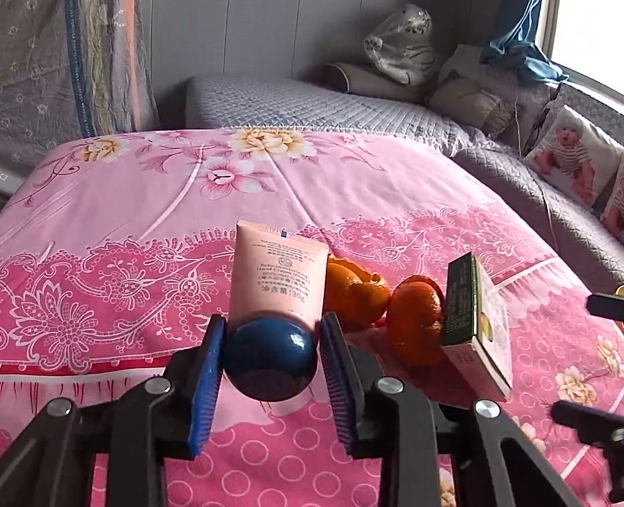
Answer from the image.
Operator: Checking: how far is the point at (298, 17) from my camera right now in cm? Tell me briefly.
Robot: Around 153.3 centimetres.
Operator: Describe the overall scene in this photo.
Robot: A black two-fingered gripper is around a pink tube with a dark blue cap, above a table covered with a pink floral cloth. Orange fruits and a small box sit just behind the tube. In the background there is a grey quilted sofa with cushions, beside a bright window with a blue curtain.
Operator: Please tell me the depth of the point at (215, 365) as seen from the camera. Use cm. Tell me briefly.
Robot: Roughly 9.7 centimetres from the viewpoint.
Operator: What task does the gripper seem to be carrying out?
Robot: Grasping a tube of cream
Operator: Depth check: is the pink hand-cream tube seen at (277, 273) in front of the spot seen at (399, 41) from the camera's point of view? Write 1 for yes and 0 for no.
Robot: 1
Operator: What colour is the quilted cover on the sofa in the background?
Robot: The quilted sofa cover is grey.
